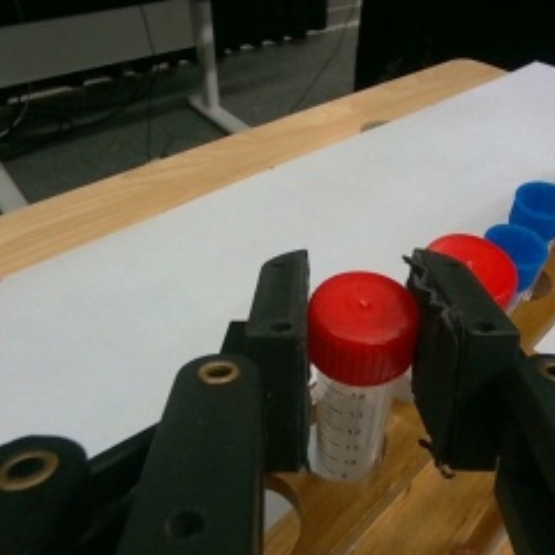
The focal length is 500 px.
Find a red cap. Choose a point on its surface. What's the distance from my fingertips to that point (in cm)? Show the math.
Where the fingertips would meet: pixel (354, 311), depth: about 11.4 cm
Red cap: pixel (361, 306), depth: about 8.8 cm
Ahead = object depth - fingertip depth = 8.8 - 11.4 = -2.6 cm
Right of the fingertips: about -0.1 cm
Down from the fingertips: about -0.3 cm
Distance = sqrt(ahead^2 + right^2 + down^2) = sqrt((-2.6)^2 + (-0.1)^2 + (-0.3)^2) = 2.6 cm
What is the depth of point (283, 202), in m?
0.355
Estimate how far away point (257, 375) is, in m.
0.070
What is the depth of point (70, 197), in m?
0.384
